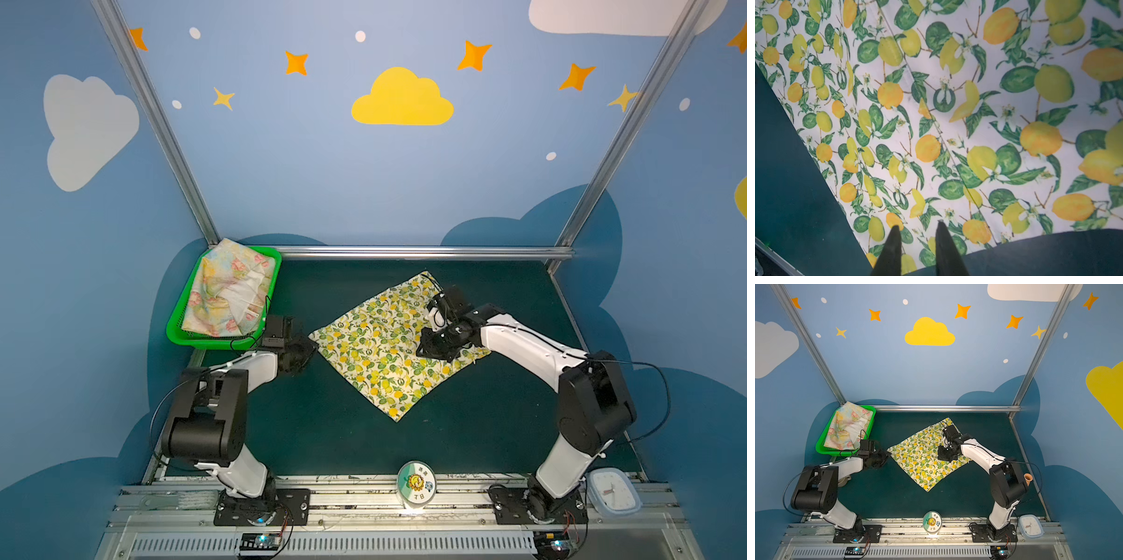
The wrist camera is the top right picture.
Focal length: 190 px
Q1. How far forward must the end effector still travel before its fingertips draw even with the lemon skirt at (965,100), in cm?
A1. 8.8 cm

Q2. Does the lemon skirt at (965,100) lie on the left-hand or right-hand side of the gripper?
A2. right

